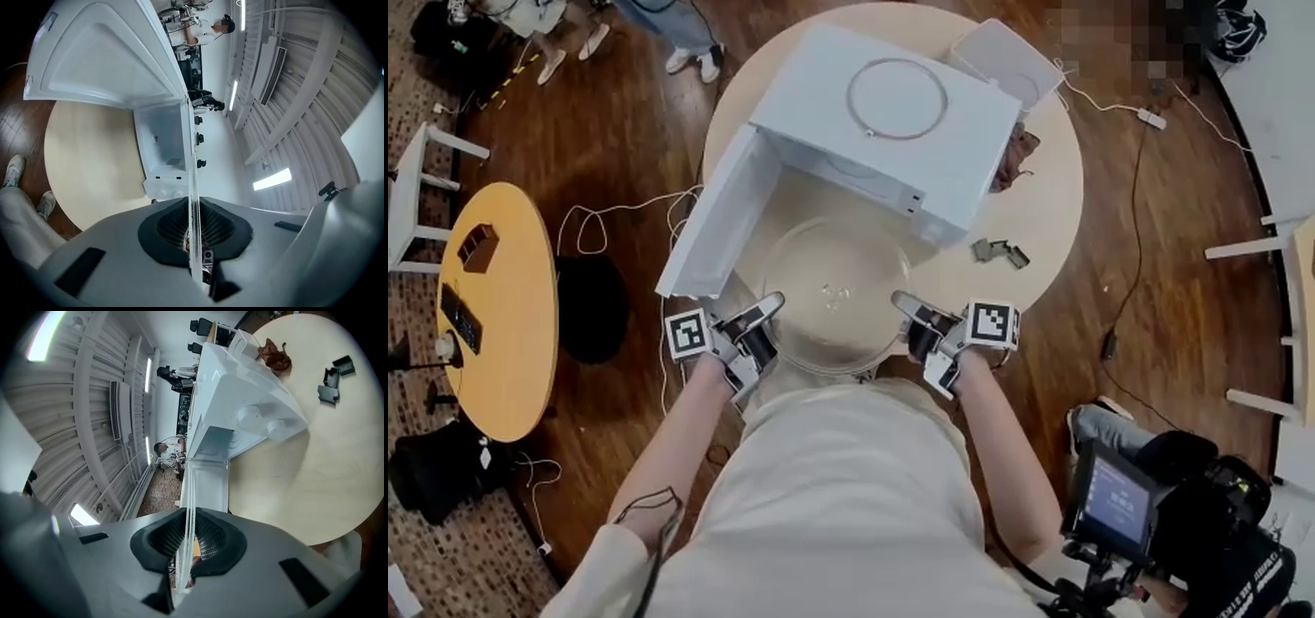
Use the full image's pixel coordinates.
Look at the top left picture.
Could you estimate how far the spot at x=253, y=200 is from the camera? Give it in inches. 98.6 in
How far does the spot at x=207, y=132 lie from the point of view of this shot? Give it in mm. 3977 mm
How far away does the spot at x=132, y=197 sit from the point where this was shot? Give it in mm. 332 mm
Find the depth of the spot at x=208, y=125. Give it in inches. 163.4 in
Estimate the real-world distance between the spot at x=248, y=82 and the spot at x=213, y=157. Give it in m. 3.164 m
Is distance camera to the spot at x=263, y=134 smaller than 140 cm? no
